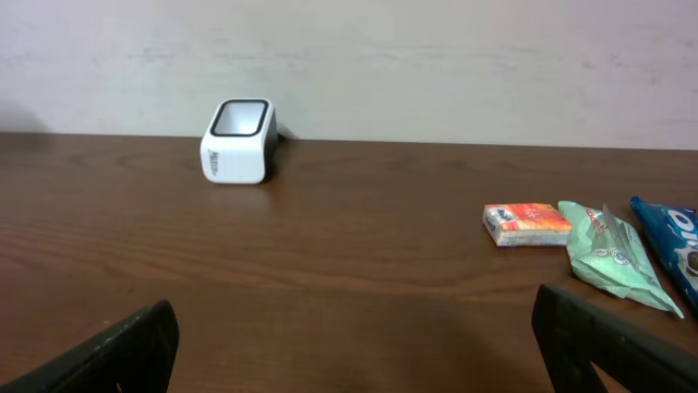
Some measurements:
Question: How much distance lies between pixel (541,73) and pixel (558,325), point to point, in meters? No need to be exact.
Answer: 0.54 m

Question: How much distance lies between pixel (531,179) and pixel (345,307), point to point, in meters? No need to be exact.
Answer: 0.34 m

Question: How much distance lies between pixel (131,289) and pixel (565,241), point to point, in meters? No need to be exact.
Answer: 0.43 m

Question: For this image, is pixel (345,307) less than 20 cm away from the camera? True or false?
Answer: false

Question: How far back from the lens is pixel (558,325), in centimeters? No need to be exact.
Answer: 8 cm

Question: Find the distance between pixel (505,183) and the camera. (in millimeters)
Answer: 482 mm

